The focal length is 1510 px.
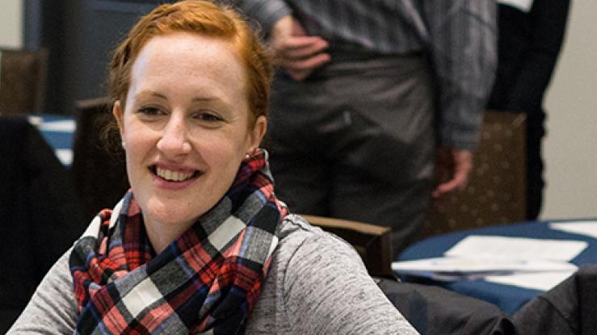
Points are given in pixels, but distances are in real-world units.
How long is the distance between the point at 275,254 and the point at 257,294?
2.3 inches

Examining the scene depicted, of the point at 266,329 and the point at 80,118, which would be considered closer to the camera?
the point at 266,329

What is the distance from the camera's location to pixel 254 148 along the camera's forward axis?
6.91ft

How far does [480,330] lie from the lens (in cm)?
204

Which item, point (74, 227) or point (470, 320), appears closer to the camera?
point (470, 320)

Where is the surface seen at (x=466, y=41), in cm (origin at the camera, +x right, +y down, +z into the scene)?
(39, -29, 350)

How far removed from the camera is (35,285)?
3561 millimetres

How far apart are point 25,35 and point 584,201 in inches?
138

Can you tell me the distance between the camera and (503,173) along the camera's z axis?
4053 millimetres

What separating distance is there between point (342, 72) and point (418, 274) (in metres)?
0.66

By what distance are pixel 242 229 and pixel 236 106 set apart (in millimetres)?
171

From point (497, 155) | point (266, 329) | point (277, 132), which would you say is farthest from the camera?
point (497, 155)

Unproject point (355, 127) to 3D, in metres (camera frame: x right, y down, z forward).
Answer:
(0.13, -0.09, 3.37)

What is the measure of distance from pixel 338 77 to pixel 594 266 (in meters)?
1.20

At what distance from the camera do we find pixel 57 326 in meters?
2.06

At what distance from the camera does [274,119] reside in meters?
3.38

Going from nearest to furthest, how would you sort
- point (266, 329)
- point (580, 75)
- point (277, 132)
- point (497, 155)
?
1. point (266, 329)
2. point (277, 132)
3. point (497, 155)
4. point (580, 75)

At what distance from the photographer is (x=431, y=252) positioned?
321 centimetres

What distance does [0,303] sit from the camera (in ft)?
11.7

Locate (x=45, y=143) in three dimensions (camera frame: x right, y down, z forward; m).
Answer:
(-0.59, -0.06, 3.50)

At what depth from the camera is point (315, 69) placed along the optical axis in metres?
3.39

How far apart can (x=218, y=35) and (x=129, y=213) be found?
0.91 feet

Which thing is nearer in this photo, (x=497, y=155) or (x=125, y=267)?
(x=125, y=267)
